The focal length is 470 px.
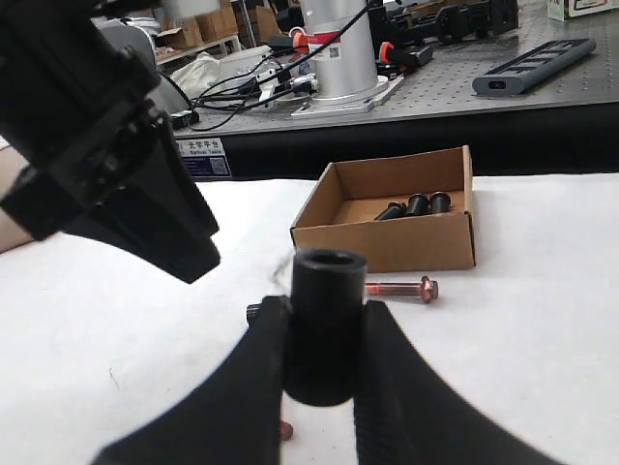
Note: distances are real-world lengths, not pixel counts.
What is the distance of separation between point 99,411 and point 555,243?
0.358 metres

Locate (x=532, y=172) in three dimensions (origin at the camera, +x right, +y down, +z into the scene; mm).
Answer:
(243, -45, 535)

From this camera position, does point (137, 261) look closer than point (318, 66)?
Yes

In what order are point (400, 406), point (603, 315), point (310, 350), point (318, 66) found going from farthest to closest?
point (318, 66)
point (603, 315)
point (310, 350)
point (400, 406)

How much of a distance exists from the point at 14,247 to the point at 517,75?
674 mm

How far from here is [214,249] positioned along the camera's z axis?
0.751 ft

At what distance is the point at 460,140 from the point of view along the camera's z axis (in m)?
0.559

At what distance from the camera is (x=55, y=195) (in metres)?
0.183

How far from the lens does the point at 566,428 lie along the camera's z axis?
0.772ft

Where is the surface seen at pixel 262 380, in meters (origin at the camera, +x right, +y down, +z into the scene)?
(-0.009, 0.028, 0.079)

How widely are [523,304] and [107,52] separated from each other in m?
0.288

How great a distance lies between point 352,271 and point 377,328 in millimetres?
15

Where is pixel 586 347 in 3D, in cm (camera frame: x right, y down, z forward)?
(15.7, 7.9, 27.7)

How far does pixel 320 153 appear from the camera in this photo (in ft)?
2.149

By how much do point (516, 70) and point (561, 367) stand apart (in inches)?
16.23

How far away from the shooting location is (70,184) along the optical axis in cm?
18.2

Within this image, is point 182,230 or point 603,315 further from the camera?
point 603,315

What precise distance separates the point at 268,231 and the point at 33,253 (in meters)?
0.326

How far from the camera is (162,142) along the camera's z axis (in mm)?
206

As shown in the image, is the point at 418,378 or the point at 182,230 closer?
the point at 418,378

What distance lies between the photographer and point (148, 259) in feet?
0.706

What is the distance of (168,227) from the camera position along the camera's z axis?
0.214 m

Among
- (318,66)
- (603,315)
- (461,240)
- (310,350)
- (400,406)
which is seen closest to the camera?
(400,406)
